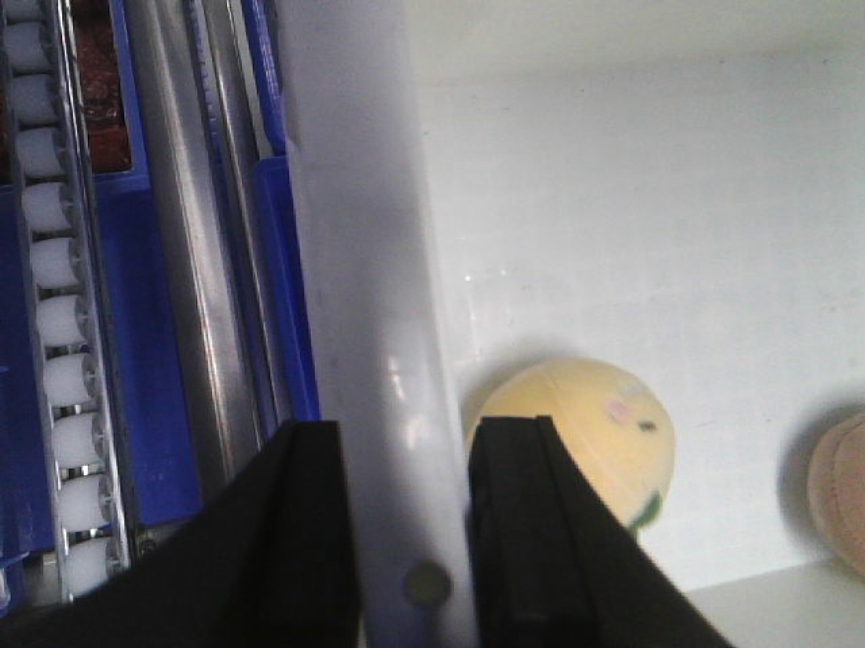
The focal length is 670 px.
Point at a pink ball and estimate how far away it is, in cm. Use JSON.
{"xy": [835, 473], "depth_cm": 30.4}
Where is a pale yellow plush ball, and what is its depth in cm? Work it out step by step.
Position in the image: (614, 425)
Endpoints: (519, 372), (669, 479)
Size in the image = √((669 − 519)² + (479 − 372)²) = 184 px
Real size ≈ 6.9 cm
Distance = focal length × real size / size in the image = 670 × 6.9 / 184 = 25.1 cm
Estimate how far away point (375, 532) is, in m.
0.079
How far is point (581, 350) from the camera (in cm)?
32.0
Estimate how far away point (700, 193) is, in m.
0.335
